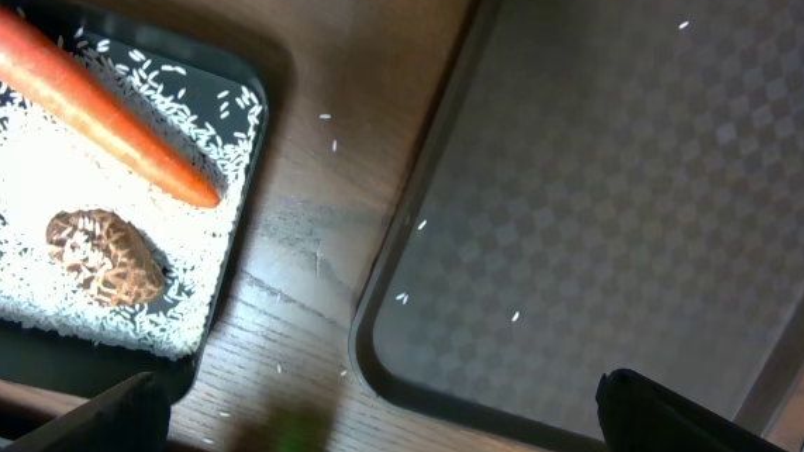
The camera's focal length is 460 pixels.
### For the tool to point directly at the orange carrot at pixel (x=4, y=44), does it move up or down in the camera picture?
up

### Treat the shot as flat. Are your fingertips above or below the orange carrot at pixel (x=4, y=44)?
below

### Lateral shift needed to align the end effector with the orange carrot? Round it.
7 inches to the left

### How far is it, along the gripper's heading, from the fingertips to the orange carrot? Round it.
roughly 6 inches

